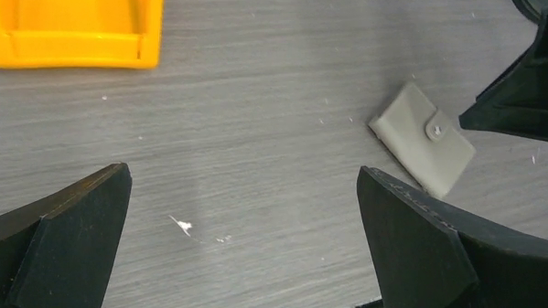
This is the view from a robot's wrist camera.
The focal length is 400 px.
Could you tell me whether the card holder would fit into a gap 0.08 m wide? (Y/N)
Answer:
N
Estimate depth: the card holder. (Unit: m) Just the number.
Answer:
0.423
